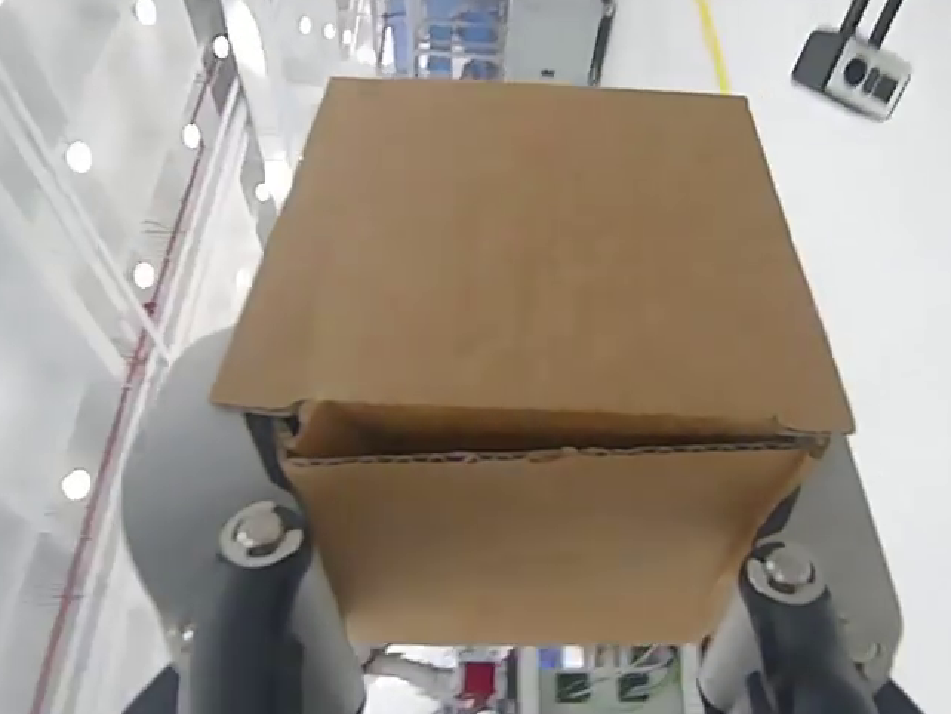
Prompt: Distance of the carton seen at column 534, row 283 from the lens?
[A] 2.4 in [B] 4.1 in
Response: B

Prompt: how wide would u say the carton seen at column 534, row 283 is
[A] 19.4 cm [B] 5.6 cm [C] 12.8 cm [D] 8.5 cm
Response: D

